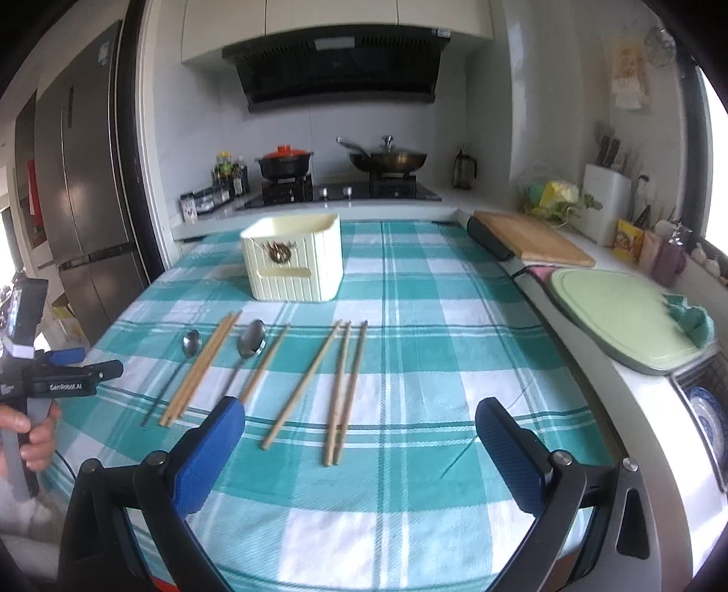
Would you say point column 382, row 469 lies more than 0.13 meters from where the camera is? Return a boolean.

true

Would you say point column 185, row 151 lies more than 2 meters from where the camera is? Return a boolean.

false

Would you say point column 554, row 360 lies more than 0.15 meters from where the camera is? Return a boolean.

true

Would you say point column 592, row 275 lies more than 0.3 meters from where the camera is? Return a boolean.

true

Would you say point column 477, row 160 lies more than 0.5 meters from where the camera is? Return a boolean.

true

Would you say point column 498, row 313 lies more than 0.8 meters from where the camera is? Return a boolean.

false

